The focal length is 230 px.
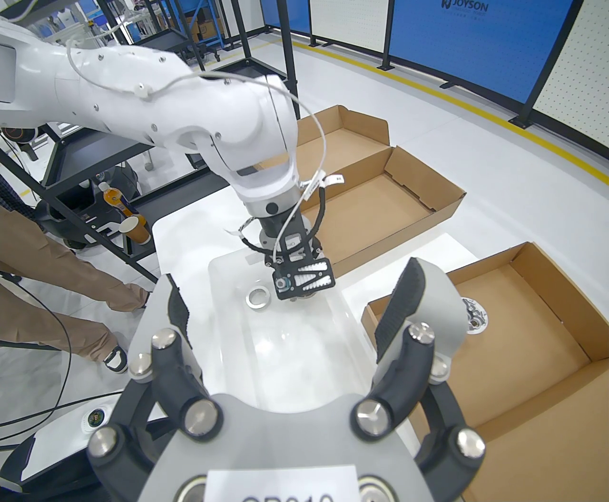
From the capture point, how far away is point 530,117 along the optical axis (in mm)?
1338

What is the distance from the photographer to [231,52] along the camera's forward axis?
2.968 m

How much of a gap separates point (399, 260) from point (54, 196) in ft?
3.070

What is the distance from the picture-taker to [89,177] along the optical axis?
63.1cm

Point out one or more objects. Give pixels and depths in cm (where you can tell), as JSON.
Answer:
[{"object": "dark cart", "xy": [96, 157], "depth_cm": 64.4}, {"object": "ring", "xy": [258, 297]}]

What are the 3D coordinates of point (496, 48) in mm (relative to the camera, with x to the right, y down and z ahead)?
(1251, -1278, 1275)

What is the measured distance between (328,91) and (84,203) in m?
1.934

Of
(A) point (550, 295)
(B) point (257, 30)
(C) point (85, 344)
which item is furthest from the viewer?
(B) point (257, 30)

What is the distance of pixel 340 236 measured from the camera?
50.8 centimetres

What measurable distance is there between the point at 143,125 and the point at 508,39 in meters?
2.071

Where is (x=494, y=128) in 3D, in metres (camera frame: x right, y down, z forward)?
(1.285, -0.803, 1.400)

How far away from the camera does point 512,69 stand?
1.272 m

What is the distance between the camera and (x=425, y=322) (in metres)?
0.079

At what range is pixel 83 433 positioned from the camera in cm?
54.0

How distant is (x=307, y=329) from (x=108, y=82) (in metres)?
0.419

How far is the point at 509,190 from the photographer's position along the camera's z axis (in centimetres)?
114.9

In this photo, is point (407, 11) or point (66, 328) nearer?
point (66, 328)

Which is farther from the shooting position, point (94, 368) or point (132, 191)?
point (132, 191)
